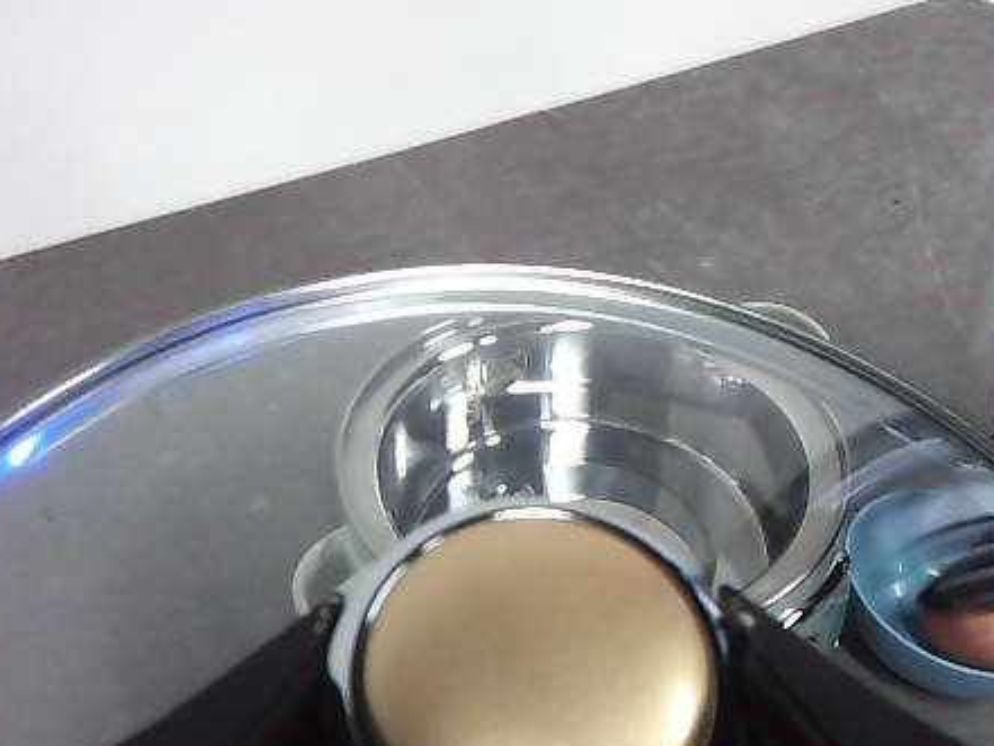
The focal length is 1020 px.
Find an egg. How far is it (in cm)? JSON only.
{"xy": [988, 634], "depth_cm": 50.0}
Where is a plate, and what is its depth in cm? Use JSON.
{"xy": [898, 629], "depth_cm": 50.5}
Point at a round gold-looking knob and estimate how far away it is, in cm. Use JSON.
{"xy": [537, 681], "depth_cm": 9.9}
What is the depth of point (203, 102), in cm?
81.9
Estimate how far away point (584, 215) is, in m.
0.844
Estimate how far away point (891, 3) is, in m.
1.112
